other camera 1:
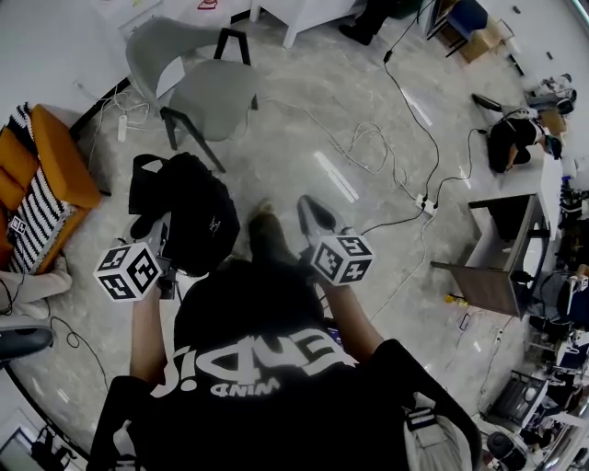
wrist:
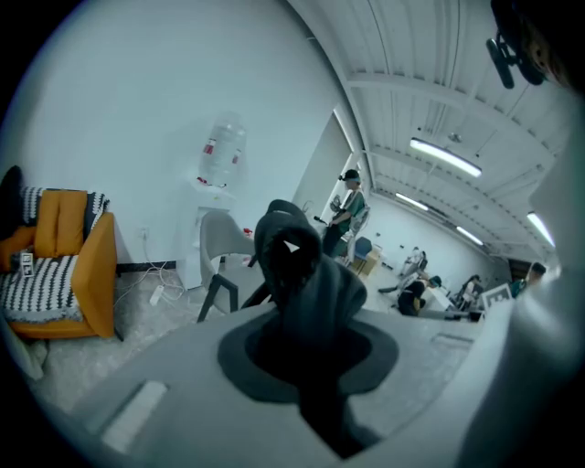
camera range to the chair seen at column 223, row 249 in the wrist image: 2.7 feet
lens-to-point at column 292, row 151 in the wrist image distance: 4.8 feet
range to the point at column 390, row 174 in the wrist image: 11.8 feet
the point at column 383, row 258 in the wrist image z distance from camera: 15.5 feet
